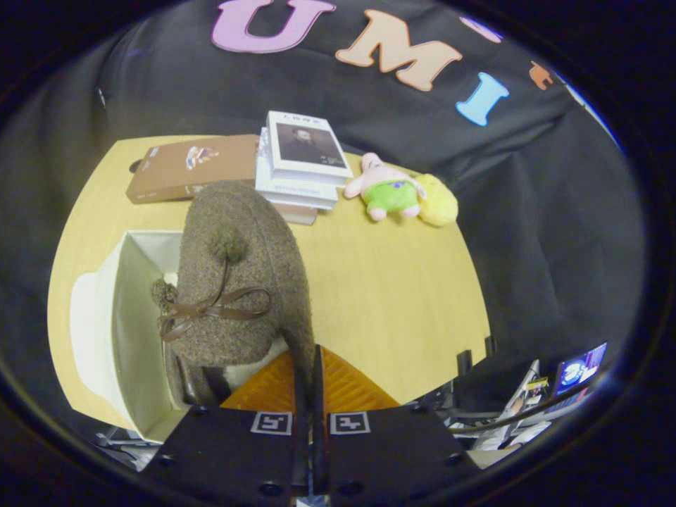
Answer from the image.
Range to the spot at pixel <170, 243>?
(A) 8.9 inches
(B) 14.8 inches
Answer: A
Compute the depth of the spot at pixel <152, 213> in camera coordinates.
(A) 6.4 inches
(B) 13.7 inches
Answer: B
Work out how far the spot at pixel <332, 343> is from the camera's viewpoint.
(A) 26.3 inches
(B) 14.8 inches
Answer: B
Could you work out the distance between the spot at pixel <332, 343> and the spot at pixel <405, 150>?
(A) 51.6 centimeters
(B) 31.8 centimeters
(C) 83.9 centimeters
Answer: C
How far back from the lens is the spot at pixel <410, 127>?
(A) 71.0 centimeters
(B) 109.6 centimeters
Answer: A
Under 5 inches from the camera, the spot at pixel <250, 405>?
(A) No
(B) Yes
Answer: B
